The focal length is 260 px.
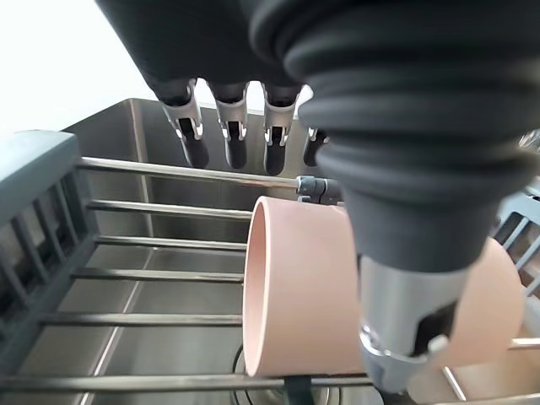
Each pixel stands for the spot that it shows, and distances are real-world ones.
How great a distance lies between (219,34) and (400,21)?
1.82 inches

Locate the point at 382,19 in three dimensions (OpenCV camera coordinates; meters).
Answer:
(0.018, -0.033, 0.043)

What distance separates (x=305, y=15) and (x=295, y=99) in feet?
0.27

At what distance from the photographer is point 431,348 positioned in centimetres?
6.3

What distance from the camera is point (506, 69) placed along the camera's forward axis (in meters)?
0.04

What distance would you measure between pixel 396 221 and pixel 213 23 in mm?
64

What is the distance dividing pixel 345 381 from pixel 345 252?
0.07 meters

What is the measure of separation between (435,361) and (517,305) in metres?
0.04

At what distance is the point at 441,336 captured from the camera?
61 millimetres

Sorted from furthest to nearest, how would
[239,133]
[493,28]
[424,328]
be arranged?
[239,133] > [424,328] > [493,28]

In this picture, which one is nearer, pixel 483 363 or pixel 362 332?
pixel 362 332

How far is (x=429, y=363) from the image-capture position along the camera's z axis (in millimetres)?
66

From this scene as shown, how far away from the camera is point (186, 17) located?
0.06 metres

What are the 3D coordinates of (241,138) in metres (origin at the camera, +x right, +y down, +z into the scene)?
(-0.021, -0.052, 0.171)

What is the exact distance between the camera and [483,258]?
4.26 inches

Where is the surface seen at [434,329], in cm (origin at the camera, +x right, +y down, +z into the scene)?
(3.7, 2.6, 6.1)

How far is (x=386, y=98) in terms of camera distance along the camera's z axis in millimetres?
47

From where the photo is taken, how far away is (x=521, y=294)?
0.11m

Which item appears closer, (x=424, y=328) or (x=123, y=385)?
(x=424, y=328)

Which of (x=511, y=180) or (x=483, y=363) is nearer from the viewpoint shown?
(x=511, y=180)

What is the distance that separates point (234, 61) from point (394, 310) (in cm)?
8.1

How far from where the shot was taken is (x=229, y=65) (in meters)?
0.08

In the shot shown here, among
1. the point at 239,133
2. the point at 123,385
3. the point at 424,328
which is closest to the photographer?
the point at 424,328
